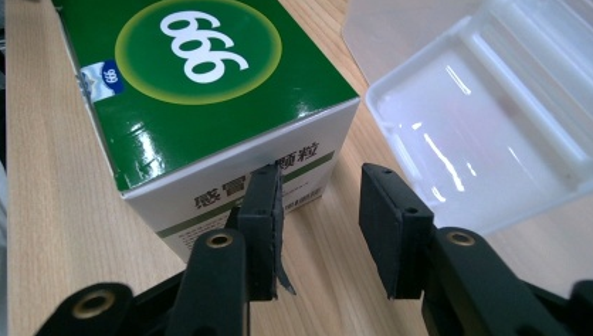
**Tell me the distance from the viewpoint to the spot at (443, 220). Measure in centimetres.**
Roughly 16.8 cm.

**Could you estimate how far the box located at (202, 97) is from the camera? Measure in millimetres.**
Its depth is about 94 mm.

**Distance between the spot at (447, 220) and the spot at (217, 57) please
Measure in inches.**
Looks like 5.6 in.

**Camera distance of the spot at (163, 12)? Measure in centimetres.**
11.1 cm, roughly.

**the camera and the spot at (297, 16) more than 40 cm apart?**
No.

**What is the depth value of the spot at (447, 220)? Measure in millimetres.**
Depth: 168 mm.

